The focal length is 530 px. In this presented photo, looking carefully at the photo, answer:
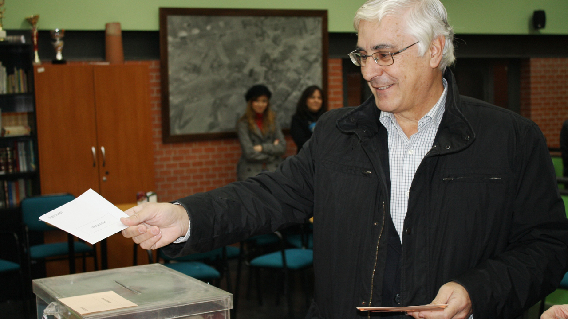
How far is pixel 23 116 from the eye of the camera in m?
5.16

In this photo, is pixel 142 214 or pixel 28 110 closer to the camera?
pixel 142 214

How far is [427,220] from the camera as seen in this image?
1539 mm

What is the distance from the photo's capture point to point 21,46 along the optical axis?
4.96 metres

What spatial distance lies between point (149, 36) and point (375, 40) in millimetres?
4459

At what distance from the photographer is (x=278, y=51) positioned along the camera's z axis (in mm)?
6031

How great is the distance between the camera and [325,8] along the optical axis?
20.6 ft

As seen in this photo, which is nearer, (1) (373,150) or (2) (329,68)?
(1) (373,150)

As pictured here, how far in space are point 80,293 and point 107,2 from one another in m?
4.49

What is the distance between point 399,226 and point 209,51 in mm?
4505

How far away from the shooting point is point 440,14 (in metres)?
1.66

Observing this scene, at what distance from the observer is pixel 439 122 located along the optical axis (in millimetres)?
1709

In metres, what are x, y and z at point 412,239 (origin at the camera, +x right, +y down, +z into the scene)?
(0.38, 0.23, 1.54)

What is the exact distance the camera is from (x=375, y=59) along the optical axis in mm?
1637

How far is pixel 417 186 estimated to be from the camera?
61.2 inches

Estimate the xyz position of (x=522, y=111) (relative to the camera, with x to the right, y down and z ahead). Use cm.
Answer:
(342, -68, 753)

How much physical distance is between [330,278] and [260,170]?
152 inches

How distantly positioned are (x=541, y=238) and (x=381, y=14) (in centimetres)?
81

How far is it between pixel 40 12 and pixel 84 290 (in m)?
4.39

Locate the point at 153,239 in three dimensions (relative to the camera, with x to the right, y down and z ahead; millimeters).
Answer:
(-374, 229, 1510)

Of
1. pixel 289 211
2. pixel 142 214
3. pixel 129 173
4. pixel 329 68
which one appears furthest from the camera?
pixel 329 68

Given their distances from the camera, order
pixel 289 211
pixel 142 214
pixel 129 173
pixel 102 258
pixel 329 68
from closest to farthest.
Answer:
pixel 142 214 → pixel 289 211 → pixel 102 258 → pixel 129 173 → pixel 329 68

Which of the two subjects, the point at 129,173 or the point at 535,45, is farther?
the point at 535,45
